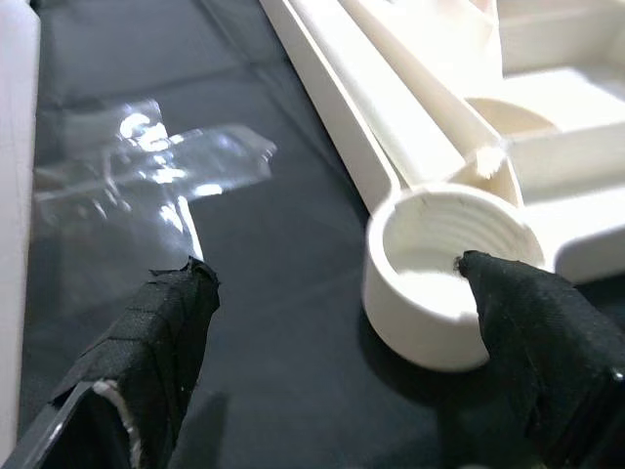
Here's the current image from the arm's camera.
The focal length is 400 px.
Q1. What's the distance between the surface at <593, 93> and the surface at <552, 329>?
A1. Straight line: 27.8 centimeters.

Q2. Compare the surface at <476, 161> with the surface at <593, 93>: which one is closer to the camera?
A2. Looks like the surface at <476, 161>.

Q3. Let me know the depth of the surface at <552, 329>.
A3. Maybe 6.9 centimeters.

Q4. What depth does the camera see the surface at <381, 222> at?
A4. The surface at <381, 222> sits about 14.5 centimeters away.

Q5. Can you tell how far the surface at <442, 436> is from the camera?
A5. I'd estimate 13.4 centimeters.

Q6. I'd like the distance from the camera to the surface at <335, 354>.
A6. 15.4 centimeters.

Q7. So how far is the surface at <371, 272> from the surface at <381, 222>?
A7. The distance is about 1.9 centimeters.

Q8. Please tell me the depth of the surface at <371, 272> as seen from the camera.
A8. The camera is 14.0 centimeters from the surface at <371, 272>.

